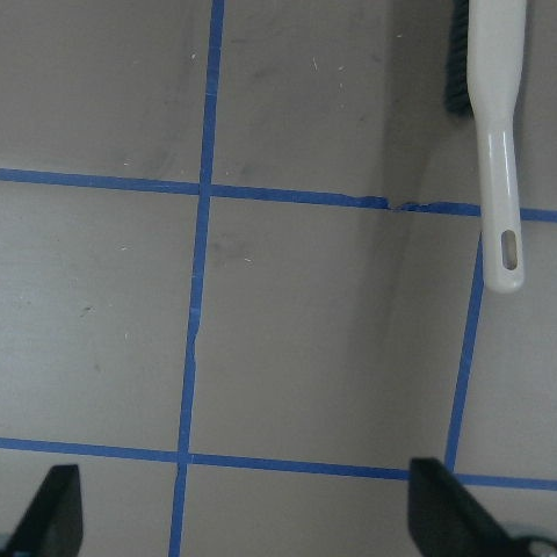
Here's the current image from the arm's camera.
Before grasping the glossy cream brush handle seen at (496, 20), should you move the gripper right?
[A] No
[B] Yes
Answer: B
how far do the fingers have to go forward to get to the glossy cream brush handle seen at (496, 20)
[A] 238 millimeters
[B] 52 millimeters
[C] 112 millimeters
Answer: A
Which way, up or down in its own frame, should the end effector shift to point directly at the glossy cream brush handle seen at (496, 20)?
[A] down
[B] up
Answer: B
